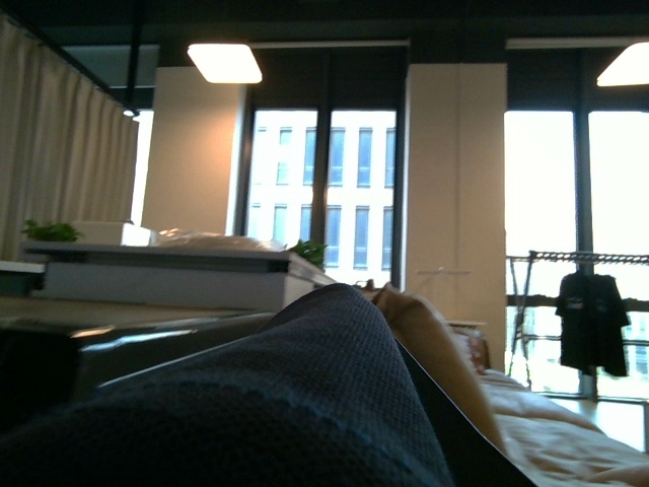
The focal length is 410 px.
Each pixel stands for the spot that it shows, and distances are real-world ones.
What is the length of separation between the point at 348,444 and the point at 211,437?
0.061 ft

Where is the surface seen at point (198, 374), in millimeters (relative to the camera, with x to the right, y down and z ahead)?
(-21, 21, 66)

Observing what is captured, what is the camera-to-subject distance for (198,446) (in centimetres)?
5.3

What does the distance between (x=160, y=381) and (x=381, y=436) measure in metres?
0.035

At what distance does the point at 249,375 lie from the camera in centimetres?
6.7

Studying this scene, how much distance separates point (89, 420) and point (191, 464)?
0.055ft

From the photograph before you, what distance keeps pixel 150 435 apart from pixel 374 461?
0.030m

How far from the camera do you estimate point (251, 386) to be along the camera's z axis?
0.063m

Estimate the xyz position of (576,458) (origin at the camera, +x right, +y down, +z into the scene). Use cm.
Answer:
(61.2, 51.0, 97.3)

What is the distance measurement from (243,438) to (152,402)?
0.049 ft

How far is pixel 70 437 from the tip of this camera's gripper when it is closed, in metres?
0.063

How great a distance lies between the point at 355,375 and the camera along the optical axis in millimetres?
72

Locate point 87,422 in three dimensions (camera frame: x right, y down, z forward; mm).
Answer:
(-33, 24, 56)

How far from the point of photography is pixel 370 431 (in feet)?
0.194

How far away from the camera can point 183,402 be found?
58 mm

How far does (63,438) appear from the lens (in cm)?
5.5

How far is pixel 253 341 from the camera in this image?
0.269ft

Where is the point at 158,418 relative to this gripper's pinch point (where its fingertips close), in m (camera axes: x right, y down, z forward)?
(-0.031, 0.001, -0.045)

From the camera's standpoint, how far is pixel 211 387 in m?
0.062
